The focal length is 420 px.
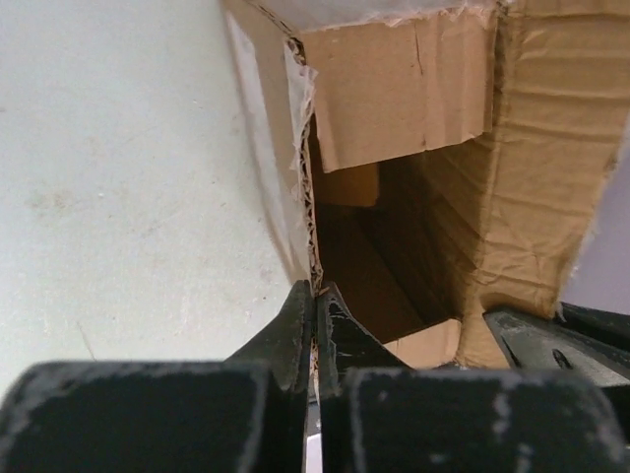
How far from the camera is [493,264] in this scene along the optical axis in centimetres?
18.9

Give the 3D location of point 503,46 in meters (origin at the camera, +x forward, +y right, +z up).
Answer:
(0.138, 0.062, 0.063)

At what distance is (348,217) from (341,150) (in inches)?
6.44

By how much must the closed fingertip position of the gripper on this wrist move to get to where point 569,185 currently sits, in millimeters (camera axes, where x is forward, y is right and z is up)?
(6, 95, 37)

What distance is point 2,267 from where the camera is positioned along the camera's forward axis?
262 millimetres

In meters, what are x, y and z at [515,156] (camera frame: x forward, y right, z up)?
(0.156, 0.075, 0.030)

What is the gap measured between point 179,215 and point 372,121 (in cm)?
20.8

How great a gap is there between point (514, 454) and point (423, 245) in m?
0.202

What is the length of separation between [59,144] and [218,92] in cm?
10.0

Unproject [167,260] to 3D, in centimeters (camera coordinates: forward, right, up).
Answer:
(31.9, -11.1, -1.8)

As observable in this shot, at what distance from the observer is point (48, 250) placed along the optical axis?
0.271 meters

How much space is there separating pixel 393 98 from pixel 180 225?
21.8cm

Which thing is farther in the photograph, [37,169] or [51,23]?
[37,169]

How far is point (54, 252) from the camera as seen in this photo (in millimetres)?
274

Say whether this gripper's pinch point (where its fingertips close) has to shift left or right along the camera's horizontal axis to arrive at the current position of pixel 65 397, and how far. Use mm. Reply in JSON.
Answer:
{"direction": "left", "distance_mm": 20}

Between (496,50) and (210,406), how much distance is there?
0.148 metres

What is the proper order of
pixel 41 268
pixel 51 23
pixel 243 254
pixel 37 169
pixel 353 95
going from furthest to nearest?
pixel 243 254
pixel 41 268
pixel 37 169
pixel 51 23
pixel 353 95

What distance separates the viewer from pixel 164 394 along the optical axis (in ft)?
0.110

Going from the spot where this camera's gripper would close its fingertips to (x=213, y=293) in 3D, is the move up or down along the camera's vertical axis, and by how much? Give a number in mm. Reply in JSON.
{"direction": "down", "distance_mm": 29}

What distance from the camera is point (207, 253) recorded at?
0.335 m

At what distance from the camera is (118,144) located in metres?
0.263

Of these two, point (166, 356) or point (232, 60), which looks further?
point (166, 356)

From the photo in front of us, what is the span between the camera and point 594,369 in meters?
0.192

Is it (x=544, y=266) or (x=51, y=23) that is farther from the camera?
(x=51, y=23)

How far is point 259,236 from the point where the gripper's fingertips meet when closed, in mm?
209

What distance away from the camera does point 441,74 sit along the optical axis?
0.137 metres

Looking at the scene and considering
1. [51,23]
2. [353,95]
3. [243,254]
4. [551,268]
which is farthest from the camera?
[243,254]
